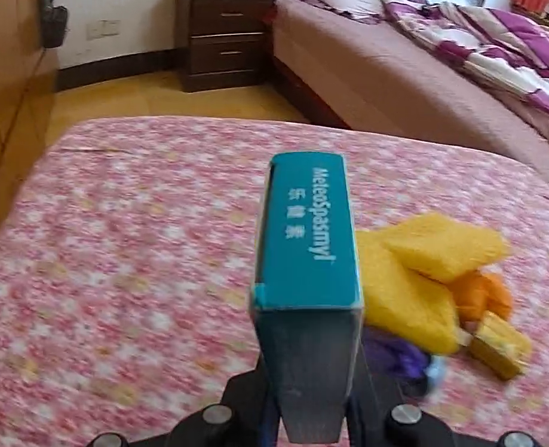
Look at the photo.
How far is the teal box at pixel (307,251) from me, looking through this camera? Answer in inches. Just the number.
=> 2.5
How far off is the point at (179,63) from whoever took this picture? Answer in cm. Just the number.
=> 171.0
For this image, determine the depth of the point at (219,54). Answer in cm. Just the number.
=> 159.3
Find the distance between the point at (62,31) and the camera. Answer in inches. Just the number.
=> 45.2
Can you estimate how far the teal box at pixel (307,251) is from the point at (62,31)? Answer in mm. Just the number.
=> 1597
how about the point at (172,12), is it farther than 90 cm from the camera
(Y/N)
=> Y
